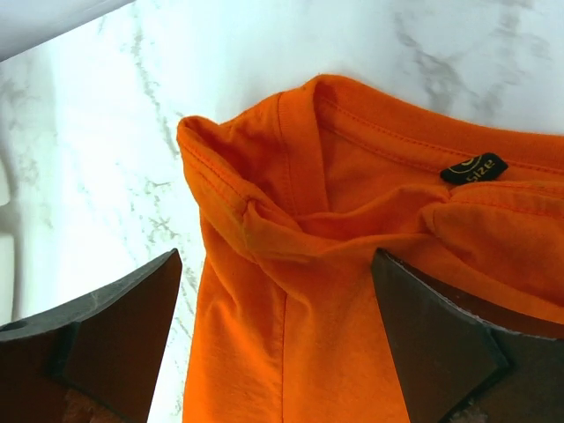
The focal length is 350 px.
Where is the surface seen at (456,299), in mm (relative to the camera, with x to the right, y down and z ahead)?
(47, 23, 91)

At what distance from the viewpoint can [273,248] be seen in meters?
0.14

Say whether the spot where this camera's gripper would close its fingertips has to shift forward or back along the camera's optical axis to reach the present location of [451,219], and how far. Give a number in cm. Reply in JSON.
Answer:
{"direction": "back", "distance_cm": 2.5}

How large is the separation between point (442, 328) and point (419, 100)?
9.4 cm

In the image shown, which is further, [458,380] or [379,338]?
[379,338]

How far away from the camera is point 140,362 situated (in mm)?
107

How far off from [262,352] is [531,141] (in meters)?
0.14

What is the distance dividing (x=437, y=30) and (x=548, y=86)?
4.5cm

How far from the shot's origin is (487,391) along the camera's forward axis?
69 millimetres

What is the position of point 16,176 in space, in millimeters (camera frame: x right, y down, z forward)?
(-236, -32, 304)

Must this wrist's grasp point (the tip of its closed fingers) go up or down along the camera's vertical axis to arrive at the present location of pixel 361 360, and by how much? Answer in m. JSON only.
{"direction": "down", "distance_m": 0.041}

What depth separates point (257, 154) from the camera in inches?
6.18

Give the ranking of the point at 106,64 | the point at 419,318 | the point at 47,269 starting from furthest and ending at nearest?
the point at 47,269, the point at 106,64, the point at 419,318

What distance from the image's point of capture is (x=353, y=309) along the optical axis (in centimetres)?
14.3

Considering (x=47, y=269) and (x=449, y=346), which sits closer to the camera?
(x=449, y=346)

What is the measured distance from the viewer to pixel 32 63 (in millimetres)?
277

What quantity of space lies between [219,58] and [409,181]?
12.1cm

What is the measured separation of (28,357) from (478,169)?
14.1 cm

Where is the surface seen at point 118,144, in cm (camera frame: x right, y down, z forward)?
(-11.1, -4.6, 23.4)

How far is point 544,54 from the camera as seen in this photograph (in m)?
0.12

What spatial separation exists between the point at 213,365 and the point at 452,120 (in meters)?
0.15

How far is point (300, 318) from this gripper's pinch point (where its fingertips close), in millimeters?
29

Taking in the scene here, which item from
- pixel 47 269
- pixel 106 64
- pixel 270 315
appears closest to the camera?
pixel 270 315

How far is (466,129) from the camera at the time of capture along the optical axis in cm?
12.9

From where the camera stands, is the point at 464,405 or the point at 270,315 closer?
the point at 464,405

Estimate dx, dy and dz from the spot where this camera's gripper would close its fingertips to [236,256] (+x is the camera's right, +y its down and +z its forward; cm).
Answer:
(-1.8, 0.0, 1.2)

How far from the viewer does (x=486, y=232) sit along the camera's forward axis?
4.75 inches
